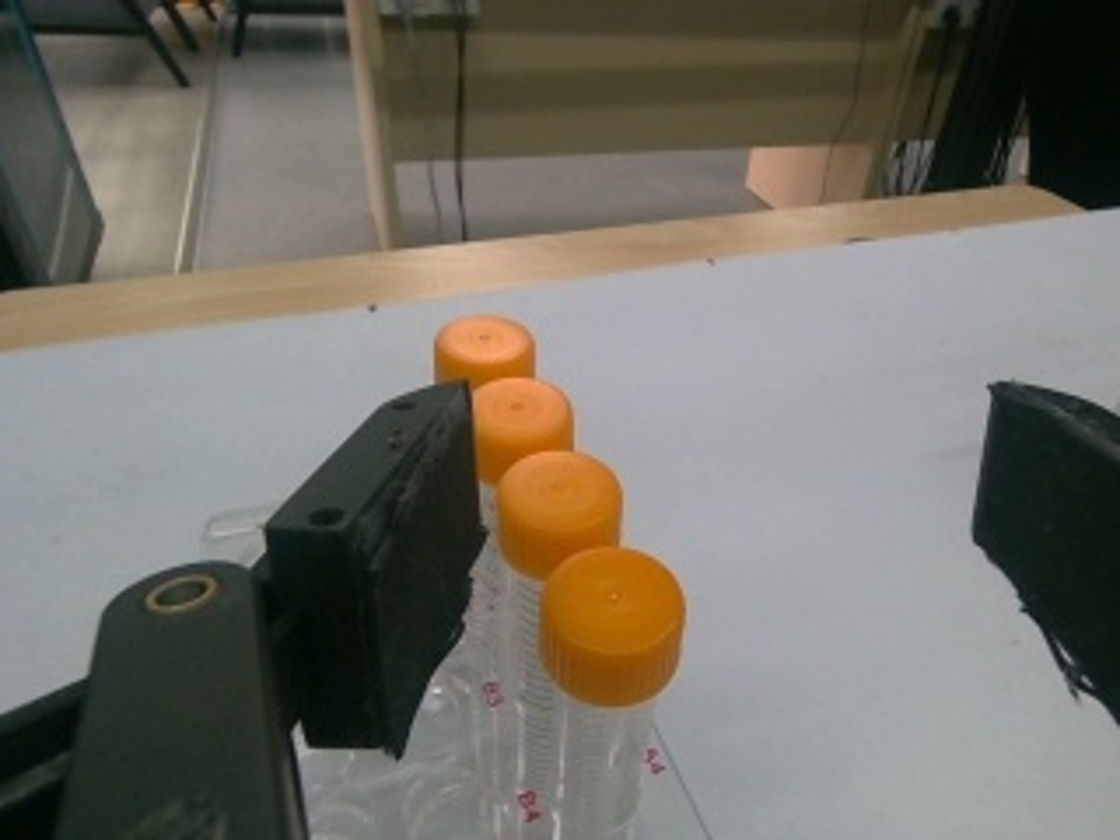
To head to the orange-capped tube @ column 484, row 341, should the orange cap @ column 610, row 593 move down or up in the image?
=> Up
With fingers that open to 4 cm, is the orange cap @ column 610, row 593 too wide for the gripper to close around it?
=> No
